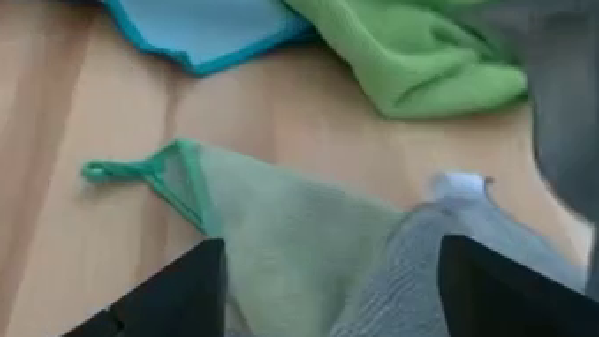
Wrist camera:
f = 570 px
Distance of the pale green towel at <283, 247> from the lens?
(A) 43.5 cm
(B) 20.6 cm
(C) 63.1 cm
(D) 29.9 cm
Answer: B
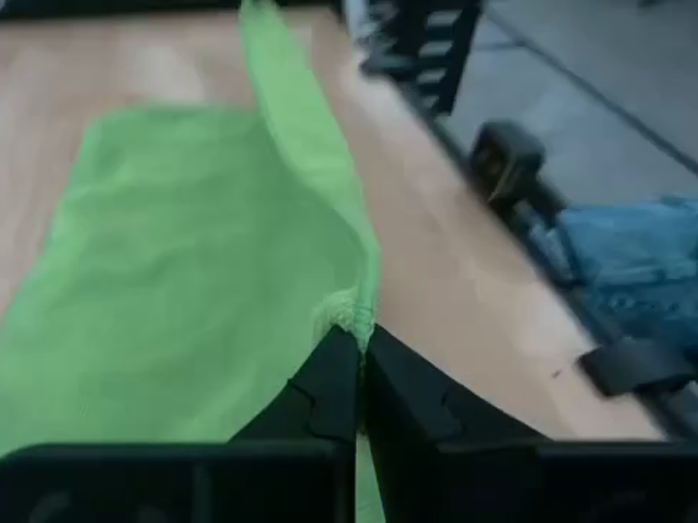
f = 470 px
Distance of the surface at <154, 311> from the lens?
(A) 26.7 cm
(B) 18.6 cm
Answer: A
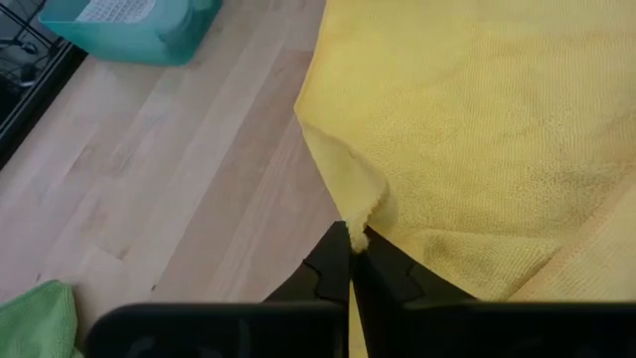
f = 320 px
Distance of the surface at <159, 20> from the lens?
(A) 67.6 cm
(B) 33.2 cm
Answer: B
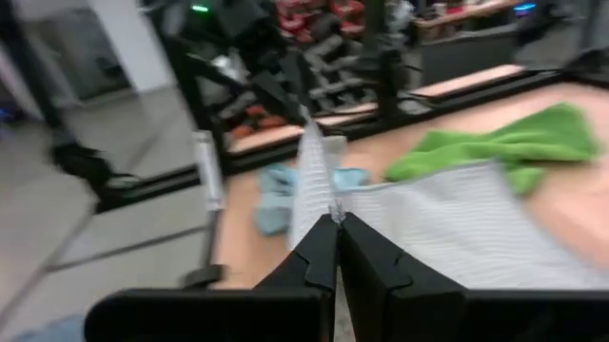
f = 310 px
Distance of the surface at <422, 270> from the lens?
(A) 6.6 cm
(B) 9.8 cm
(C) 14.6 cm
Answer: A
